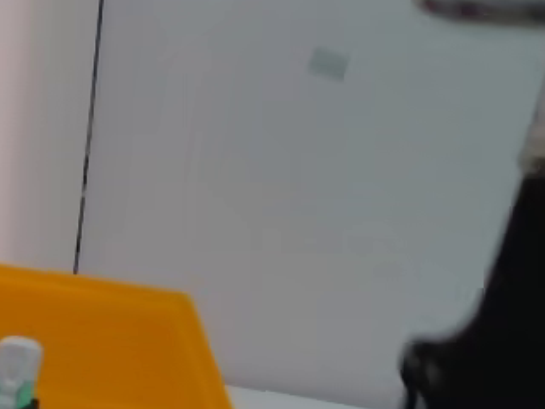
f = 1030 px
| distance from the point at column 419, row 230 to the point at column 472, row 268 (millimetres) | 48 |
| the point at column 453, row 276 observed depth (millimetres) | 774 |
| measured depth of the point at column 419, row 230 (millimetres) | 779 |
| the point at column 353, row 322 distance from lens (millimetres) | 798 |
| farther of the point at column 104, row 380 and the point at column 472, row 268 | point at column 472, row 268 |
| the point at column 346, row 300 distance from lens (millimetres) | 798 |
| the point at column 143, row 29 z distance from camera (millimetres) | 833 |
